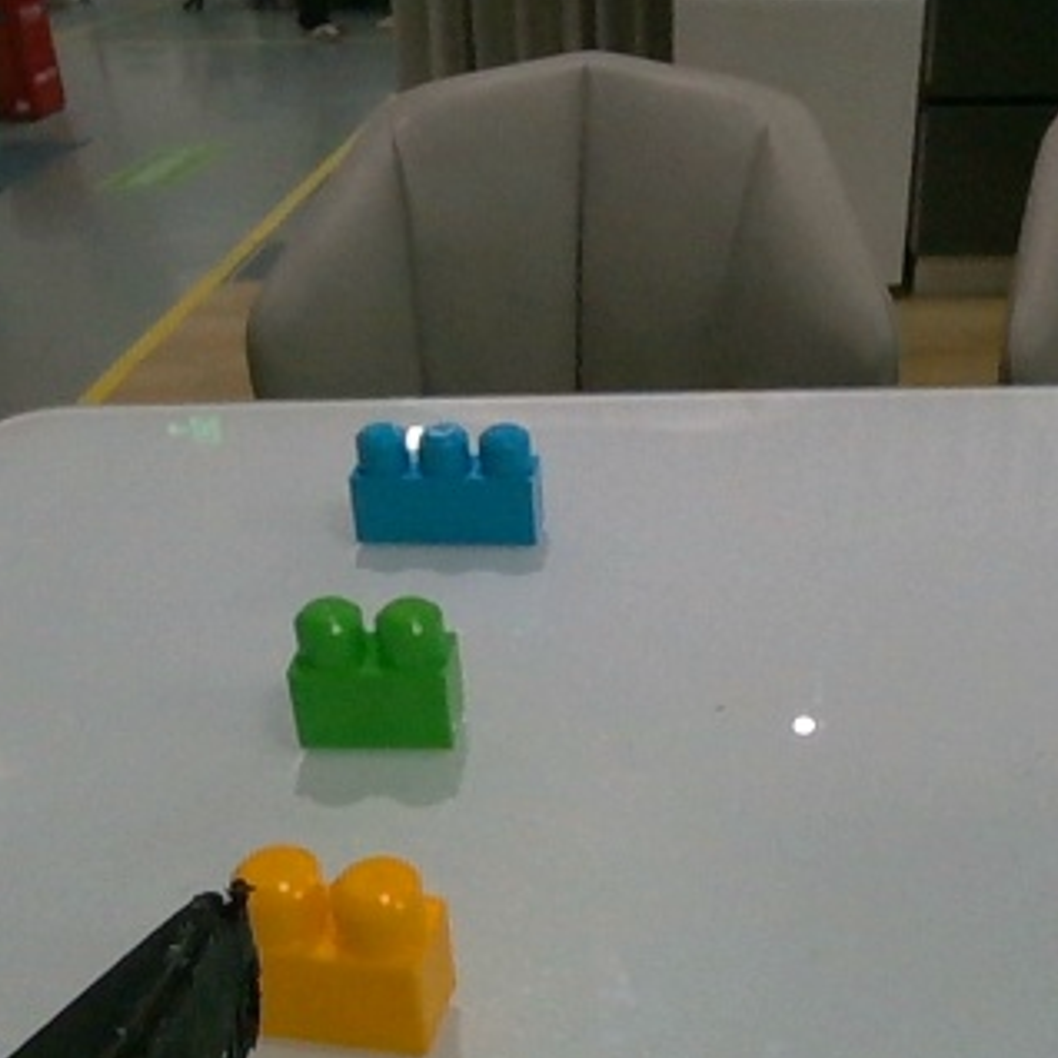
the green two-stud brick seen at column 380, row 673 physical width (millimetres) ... 67
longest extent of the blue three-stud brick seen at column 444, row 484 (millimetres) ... 98
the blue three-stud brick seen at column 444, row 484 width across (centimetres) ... 6.3
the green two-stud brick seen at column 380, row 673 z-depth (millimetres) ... 525
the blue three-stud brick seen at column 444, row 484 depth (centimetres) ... 68.4
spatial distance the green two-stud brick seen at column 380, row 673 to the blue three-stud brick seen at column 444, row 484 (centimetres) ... 18.1
